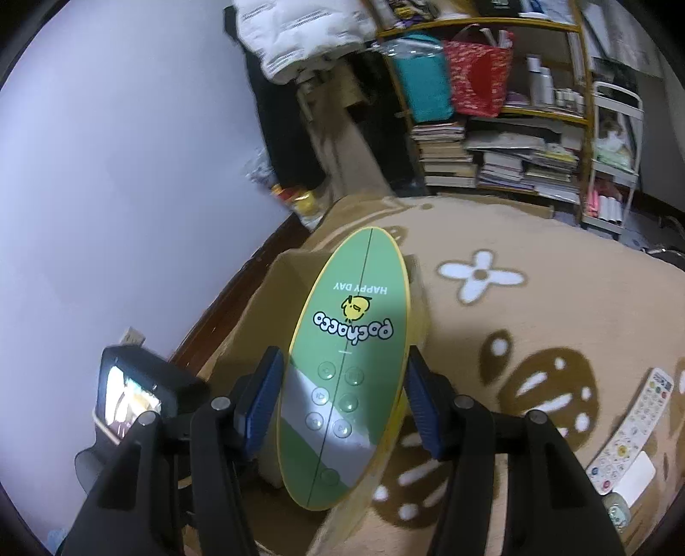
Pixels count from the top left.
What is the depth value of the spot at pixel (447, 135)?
Its depth is about 77.1cm.
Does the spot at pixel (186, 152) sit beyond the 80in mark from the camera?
Nope.
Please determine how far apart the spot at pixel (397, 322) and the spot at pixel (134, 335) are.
approx 112.6cm
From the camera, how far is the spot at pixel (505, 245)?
That's 30.4cm.
